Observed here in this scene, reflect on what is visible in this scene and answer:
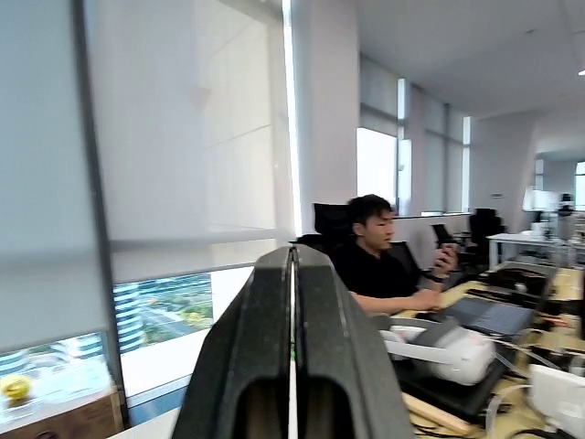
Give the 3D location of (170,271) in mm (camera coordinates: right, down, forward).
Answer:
(-631, 187, 1436)

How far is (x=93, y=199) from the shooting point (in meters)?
1.179

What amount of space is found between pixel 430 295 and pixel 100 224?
1.376m

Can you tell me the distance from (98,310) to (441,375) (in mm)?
1324

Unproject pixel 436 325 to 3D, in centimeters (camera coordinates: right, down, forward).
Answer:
(31.2, 19.5, 60.1)

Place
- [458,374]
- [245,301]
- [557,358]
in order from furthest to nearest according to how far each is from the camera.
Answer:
[557,358], [458,374], [245,301]

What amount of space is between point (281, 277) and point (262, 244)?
1.723 m

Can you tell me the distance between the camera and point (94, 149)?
117.8 cm

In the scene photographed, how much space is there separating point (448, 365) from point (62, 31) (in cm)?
168.7

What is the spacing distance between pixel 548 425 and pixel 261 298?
0.622 metres

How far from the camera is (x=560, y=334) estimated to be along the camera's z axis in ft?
2.659

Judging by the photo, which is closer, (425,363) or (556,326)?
(425,363)

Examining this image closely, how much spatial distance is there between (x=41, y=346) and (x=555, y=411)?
5.219 feet

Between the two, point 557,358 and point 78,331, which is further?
point 78,331

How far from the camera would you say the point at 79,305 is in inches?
46.18

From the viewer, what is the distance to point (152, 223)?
1.353 metres

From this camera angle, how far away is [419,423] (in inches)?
19.17

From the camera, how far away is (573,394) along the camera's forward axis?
41.5 centimetres

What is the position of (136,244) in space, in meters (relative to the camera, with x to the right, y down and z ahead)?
(-0.739, 0.045, 1.318)

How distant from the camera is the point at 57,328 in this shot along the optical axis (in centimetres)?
112.8

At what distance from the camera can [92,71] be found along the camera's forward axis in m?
1.155

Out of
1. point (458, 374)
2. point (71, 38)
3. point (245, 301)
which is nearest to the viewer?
point (245, 301)

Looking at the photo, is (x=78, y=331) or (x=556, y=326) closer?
(x=556, y=326)
